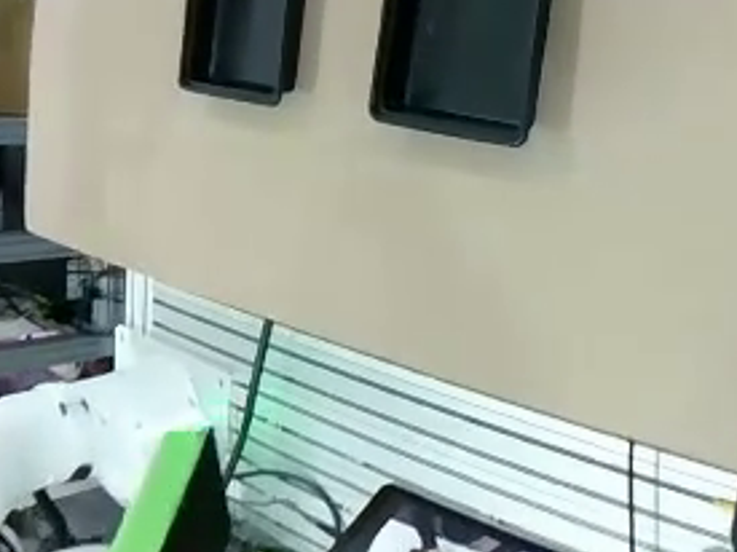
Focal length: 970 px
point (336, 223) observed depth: 78.4 cm
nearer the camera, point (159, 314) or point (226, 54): point (226, 54)
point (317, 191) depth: 79.5 cm
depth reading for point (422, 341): 73.7 cm
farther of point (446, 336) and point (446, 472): point (446, 472)
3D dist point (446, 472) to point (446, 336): 23.9 cm
